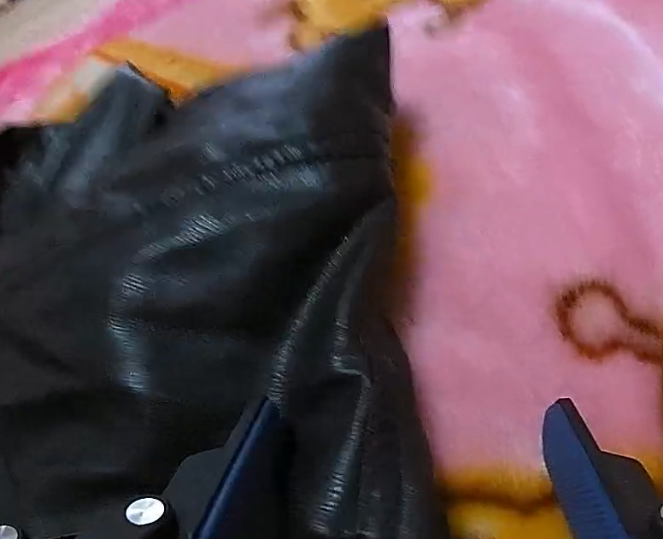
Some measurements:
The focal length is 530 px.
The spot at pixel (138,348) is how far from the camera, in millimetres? 136 millimetres.
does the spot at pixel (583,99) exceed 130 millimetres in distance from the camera Yes.
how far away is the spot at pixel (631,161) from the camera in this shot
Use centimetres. Roughly 14 centimetres from the viewpoint.
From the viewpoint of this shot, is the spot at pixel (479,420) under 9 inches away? Yes.
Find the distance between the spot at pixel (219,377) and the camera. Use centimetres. 13 centimetres, roughly.
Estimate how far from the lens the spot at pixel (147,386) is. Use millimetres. 131 millimetres, roughly.
